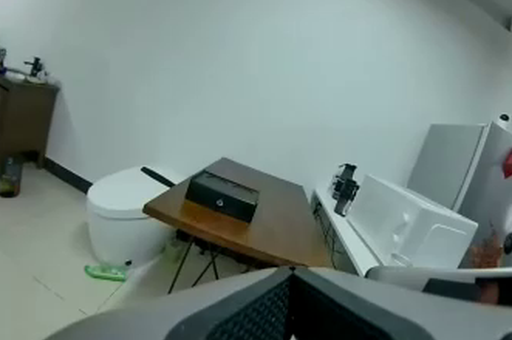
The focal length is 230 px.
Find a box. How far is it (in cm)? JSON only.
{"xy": [218, 197], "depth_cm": 73.3}
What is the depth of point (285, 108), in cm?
152.1
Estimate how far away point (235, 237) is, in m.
0.637
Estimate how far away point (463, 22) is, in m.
1.474
